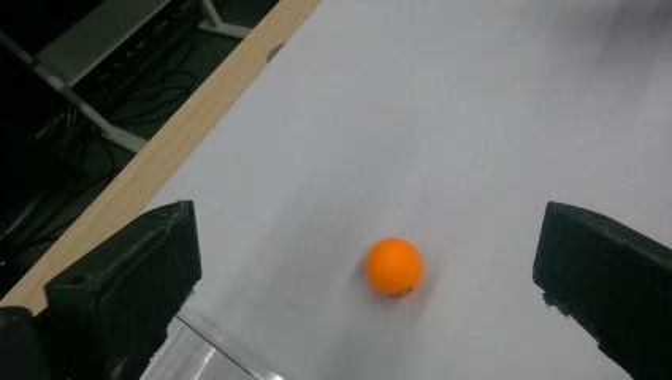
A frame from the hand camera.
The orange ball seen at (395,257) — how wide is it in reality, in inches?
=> Just about 1.5in.
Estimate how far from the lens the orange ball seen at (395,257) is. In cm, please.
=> The camera is 23.1cm from the orange ball seen at (395,257).
